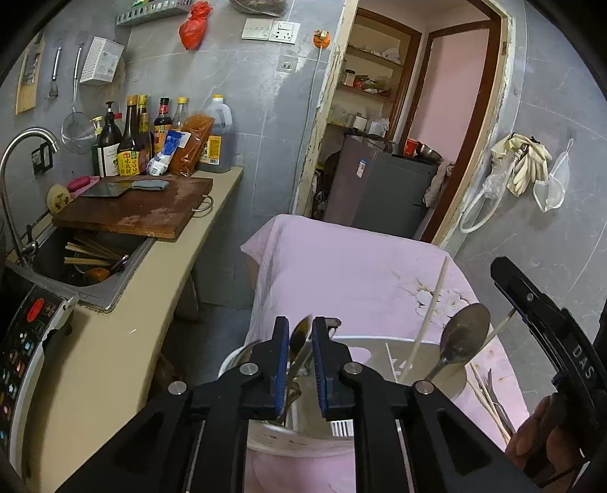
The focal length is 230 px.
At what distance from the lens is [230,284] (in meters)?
1.07

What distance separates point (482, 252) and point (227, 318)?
130.2 cm

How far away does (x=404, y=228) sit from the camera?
1.37 meters

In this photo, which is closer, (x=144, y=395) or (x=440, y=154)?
(x=144, y=395)

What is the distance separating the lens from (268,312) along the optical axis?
1.079ft

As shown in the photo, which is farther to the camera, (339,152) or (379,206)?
(339,152)

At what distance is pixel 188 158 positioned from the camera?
0.57 m

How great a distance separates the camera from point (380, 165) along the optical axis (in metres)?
1.09

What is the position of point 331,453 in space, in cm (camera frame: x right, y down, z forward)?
(3.0, 18.2, 17.0)

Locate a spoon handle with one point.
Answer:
(302, 334)

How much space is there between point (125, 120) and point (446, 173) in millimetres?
1477

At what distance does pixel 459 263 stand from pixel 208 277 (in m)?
1.23

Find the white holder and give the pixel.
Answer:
[353,343]

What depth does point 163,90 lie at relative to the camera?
52.0 cm

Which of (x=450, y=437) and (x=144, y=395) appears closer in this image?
(x=450, y=437)

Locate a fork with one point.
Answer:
(493, 398)

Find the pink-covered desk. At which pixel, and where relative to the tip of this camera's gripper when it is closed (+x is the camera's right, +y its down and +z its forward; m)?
(342,273), offset (0.075, -0.019, 0.279)

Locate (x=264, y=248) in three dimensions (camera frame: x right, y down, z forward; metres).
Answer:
(-0.073, -0.033, 0.487)

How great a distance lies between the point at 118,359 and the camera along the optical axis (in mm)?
193

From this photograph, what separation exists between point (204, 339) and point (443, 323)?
1.03m

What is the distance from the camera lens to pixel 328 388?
0.07 m
